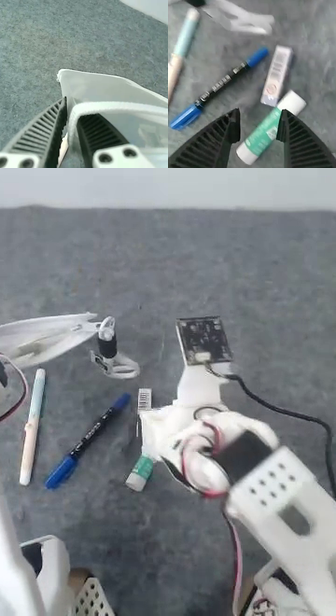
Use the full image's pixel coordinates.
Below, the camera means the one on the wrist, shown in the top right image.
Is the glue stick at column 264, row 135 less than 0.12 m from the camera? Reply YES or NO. NO
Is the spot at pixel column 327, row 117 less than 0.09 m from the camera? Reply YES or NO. NO
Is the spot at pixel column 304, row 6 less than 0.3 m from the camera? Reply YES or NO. YES
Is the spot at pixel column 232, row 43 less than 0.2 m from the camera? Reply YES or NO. NO
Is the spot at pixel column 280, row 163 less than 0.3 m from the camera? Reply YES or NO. YES
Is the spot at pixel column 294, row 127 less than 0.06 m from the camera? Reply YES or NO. NO
